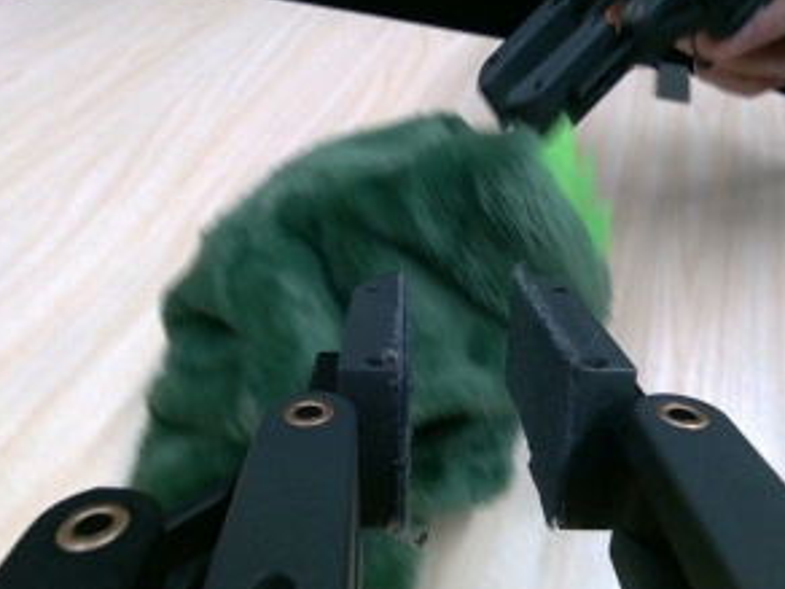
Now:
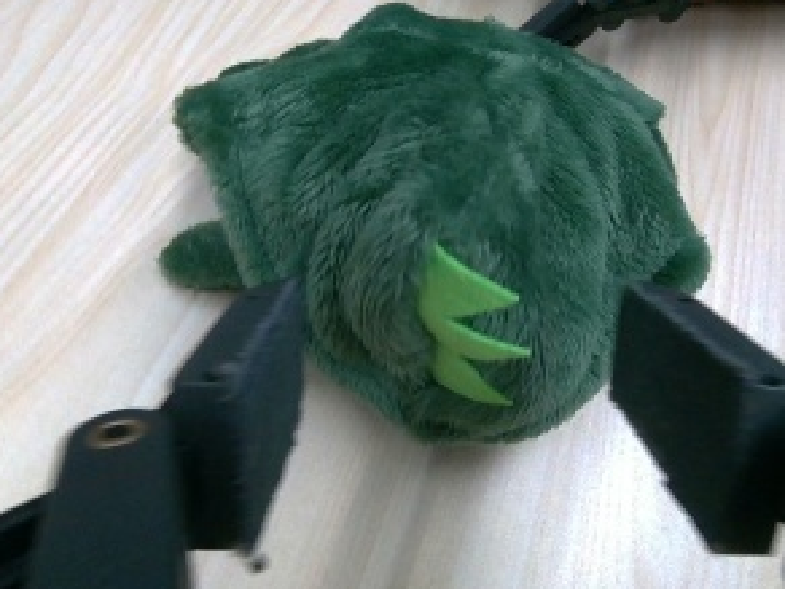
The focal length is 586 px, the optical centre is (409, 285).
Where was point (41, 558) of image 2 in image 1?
on the gripper
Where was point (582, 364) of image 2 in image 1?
moved
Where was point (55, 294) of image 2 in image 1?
[65, 431]
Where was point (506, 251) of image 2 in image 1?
moved
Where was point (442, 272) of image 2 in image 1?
moved
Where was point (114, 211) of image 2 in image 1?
[129, 352]
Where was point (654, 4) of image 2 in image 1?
moved
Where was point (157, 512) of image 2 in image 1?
on the gripper
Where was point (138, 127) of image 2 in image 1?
[160, 276]
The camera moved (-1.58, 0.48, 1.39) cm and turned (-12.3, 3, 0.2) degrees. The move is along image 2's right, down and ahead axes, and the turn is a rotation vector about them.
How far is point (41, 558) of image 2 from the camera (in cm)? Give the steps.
In image 1: it moves with the camera, so can't triangulate
Depth by eye ≈ 4.9 cm
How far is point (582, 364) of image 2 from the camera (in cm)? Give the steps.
In image 1: it moved, so can't triangulate
Depth by eye ≈ 13.6 cm
